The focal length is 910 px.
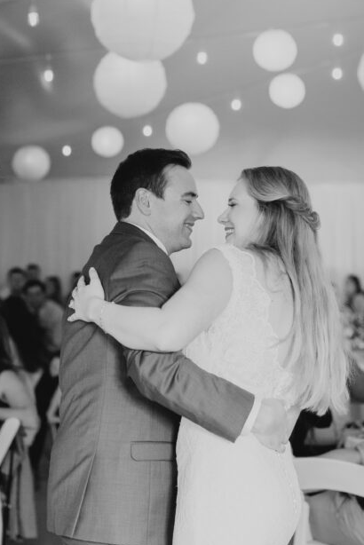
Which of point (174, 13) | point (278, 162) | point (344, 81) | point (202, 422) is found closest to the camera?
point (202, 422)

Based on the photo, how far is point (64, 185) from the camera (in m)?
13.9

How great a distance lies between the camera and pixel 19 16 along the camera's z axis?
7153 mm

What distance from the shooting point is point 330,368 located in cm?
204

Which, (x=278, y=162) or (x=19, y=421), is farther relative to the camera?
(x=278, y=162)

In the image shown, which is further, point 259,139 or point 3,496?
point 259,139

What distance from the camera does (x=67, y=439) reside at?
6.73ft

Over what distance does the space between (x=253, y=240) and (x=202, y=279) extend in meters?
0.21

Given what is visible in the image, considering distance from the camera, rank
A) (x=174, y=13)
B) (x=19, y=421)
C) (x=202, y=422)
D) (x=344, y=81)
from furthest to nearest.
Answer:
(x=344, y=81)
(x=174, y=13)
(x=19, y=421)
(x=202, y=422)

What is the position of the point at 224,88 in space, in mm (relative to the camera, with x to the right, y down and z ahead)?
(468, -2038, 10073)

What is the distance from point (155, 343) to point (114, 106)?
460 cm

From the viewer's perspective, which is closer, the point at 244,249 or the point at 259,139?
the point at 244,249

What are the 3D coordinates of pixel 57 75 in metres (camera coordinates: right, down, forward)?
(-1.23, -1.95, 9.04)

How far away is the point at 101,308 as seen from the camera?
194cm

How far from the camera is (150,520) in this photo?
2.01 m

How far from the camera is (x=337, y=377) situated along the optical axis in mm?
2059

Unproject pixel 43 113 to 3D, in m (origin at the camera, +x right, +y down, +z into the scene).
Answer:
(-1.53, -1.77, 10.13)

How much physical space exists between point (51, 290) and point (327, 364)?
821 centimetres

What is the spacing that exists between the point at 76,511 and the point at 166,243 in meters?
0.67

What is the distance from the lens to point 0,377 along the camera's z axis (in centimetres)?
398

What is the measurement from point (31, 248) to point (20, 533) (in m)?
10.4

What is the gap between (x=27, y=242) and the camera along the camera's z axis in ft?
45.7

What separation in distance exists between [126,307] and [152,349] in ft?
0.36
